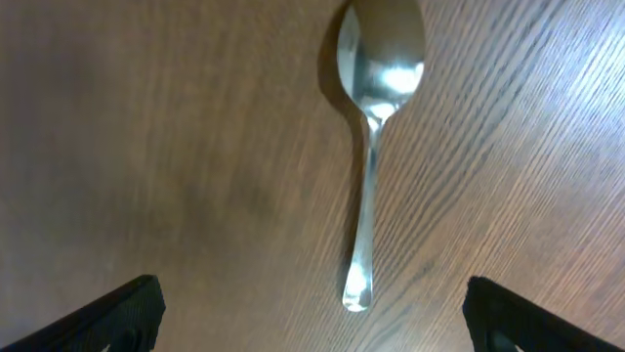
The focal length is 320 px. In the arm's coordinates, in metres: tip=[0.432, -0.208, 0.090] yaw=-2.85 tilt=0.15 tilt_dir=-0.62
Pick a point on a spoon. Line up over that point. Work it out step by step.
Spoon: pixel (381, 50)
Going straight down, the gripper lands at: (325, 185)
Gap right in the image ~ 0.026 m
Gap up in the image ~ 0.074 m
Image right, in the arm's axes = (cos(yaw), sin(yaw)) = (cos(-2.85), sin(-2.85)) = (-0.958, -0.287)
Image up, in the arm's axes = (-sin(yaw), cos(yaw)) = (0.287, -0.958)
Move = gap right * image right + gap up * image up = 0.026 * (-0.958, -0.287) + 0.074 * (0.287, -0.958) = (-0.004, -0.078) m
Goal = tip + move = (0.432, -0.208) + (-0.004, -0.078) = (0.428, -0.286) m
Length of the move = sqrt((-0.004)**2 + (-0.078)**2) = 0.078 m
Lined up to begin with (within 0.02 m)? 0.078 >= 0.02, so no
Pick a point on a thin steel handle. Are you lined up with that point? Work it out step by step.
Thin steel handle: pixel (356, 293)
Going straight down, the gripper lands at: (325, 185)
Gap right in the image ~ 0.022 m
Gap up in the image ~ -0.075 m
Image right, in the arm's axes = (cos(yaw), sin(yaw)) = (cos(-2.85), sin(-2.85)) = (-0.958, -0.287)
Image up, in the arm's axes = (-sin(yaw), cos(yaw)) = (0.287, -0.958)
Move = gap right * image right + gap up * image up = 0.022 * (-0.958, -0.287) + (-0.075) * (0.287, -0.958) = (-0.043, 0.066) m
Goal = tip + move = (0.432, -0.208) + (-0.043, 0.066) = (0.389, -0.142) m
Length of the move = sqrt((-0.043)**2 + 0.066**2) = 0.079 m
Lined up (within 0.02 m)? 0.079 >= 0.02, so no
